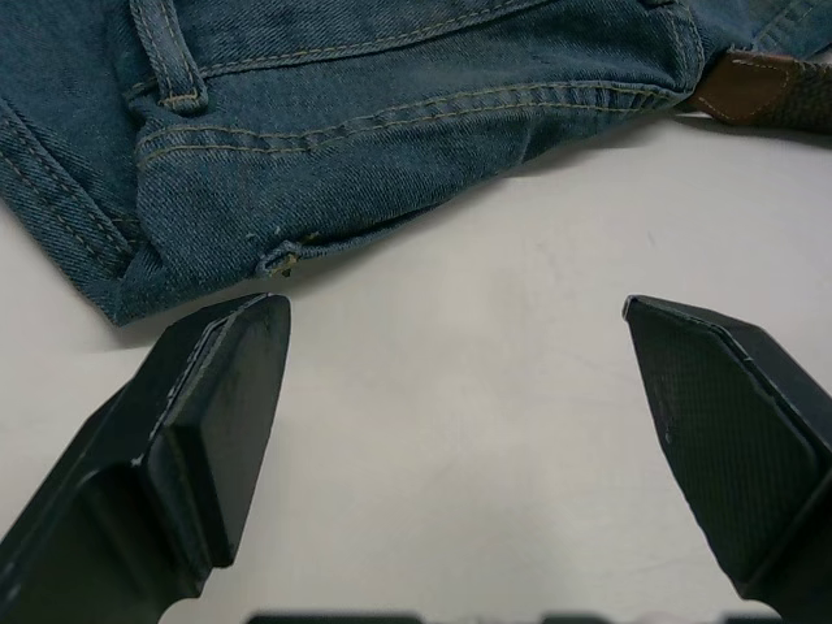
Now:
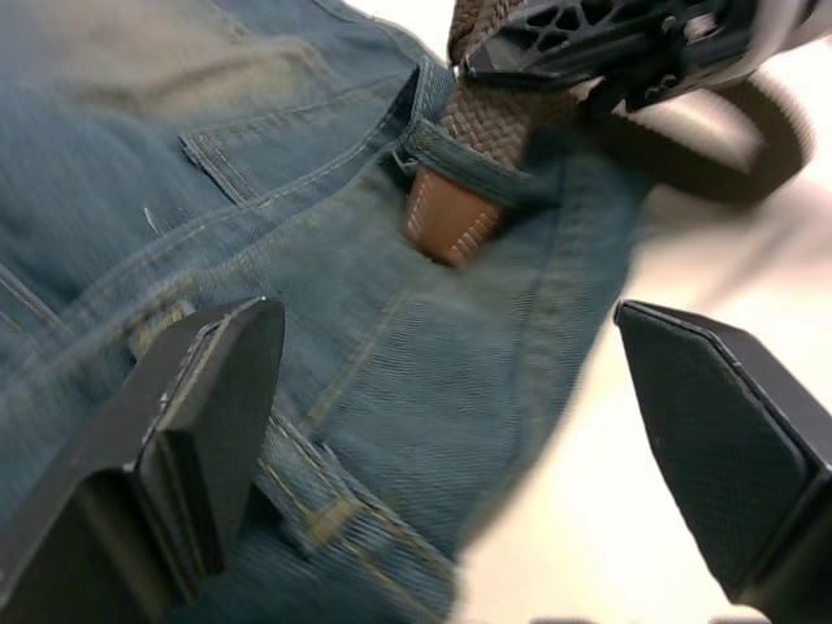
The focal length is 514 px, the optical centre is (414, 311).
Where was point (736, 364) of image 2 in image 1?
on the gripper
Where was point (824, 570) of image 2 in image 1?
on the gripper
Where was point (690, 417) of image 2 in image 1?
on the gripper
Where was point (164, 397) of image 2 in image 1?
on the gripper
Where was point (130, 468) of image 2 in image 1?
on the gripper
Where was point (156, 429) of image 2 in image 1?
on the gripper
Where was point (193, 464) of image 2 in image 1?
on the gripper
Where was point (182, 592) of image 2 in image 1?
on the gripper
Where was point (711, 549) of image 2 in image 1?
on the gripper
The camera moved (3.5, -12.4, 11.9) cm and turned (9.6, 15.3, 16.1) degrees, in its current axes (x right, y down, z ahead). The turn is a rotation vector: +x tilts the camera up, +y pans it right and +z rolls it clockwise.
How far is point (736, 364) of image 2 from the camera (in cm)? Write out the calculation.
Match in image 1: it moves with the camera, so can't triangulate
Depth by eye ≈ 7.1 cm
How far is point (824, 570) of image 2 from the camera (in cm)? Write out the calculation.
Match in image 1: it moves with the camera, so can't triangulate
Depth by eye ≈ 5.8 cm
